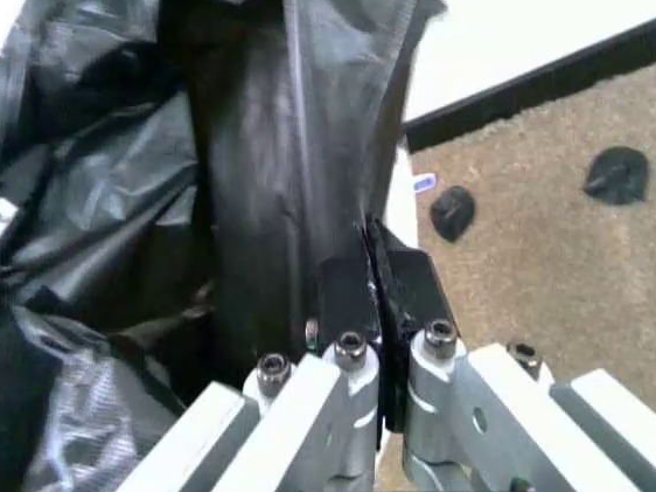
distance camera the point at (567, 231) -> 18.7in
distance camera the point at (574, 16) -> 18.1in
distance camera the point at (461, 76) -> 21.2in
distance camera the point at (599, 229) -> 18.0in
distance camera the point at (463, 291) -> 20.5in
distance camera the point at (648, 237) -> 16.8in
